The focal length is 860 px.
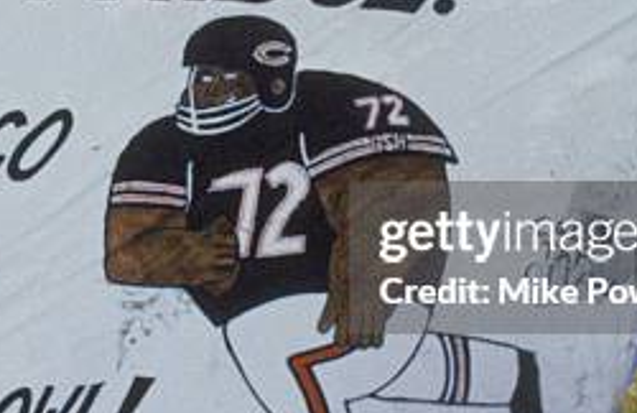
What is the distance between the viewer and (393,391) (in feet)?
8.40

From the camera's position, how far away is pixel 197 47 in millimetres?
2504

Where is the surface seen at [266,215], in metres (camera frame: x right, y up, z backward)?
(-0.15, -0.02, -2.51)

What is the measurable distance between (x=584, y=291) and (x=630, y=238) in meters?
0.21

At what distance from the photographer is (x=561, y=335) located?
2647 mm

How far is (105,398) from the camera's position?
2.41 meters

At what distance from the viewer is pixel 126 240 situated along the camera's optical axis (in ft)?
7.98

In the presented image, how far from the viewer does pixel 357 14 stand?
8.52 feet

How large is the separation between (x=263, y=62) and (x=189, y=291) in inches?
27.4

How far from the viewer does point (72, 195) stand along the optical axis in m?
2.43

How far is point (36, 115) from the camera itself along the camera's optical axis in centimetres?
242

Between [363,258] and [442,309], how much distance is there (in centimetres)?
27

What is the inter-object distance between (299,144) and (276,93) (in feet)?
0.54

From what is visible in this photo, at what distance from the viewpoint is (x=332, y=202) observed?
8.33 feet

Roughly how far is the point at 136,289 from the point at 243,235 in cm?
34

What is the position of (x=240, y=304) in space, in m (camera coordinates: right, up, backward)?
(-0.23, -0.27, -2.48)

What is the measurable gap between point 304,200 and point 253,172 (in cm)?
17

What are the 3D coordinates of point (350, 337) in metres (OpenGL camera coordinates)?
(0.08, -0.36, -2.54)
